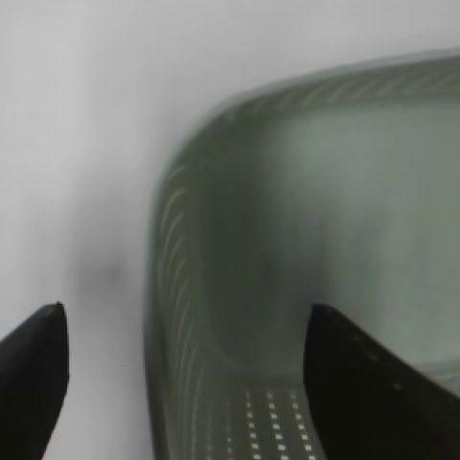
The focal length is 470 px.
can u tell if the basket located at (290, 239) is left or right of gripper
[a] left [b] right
[b] right
